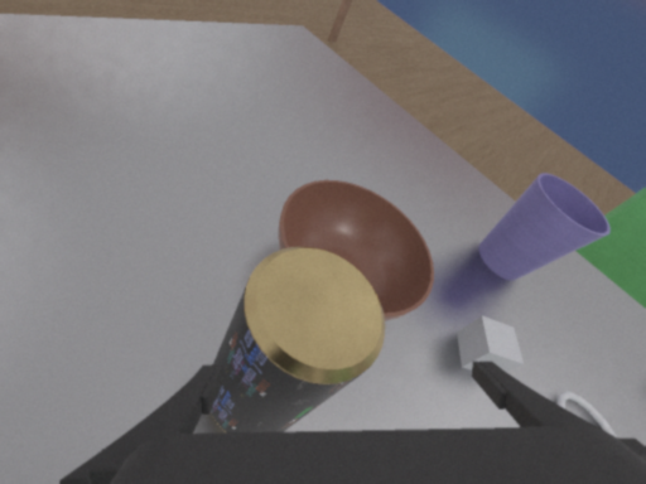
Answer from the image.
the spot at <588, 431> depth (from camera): 6.7 cm
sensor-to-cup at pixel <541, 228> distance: 36.2 cm
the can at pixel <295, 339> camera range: 13.4 cm
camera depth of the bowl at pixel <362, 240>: 35.1 cm
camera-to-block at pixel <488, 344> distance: 29.5 cm
